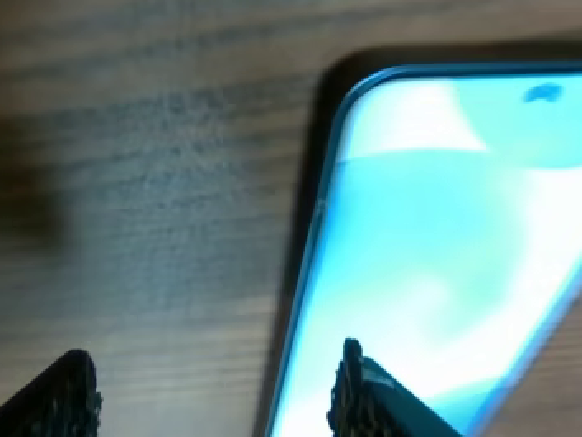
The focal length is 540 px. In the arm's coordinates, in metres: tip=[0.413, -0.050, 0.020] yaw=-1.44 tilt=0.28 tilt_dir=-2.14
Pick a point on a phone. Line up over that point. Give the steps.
Phone: at (495, 159)
Going straight down, the gripper lands at: (194, 276)
Error right in the picture ≈ 0.056 m
Error up in the picture ≈ 0.029 m
Picture right, in the arm's axes = (cos(yaw), sin(yaw)) = (cos(-1.44), sin(-1.44)) = (0.130, -0.991)
Picture up, in the arm's axes = (-sin(yaw), cos(yaw)) = (0.991, 0.130)
Move = error right × picture right + error up × picture up = 0.056 × (0.130, -0.991) + 0.029 × (0.991, 0.130) = (0.036, -0.052) m
Target = tip + move = (0.413, -0.050) + (0.036, -0.052) = (0.449, -0.102) m
Length of the move = √(0.036² + (-0.052)²) = 0.063 m
Lined up already (within 0.02 m)? 0.063 ≥ 0.02, so no
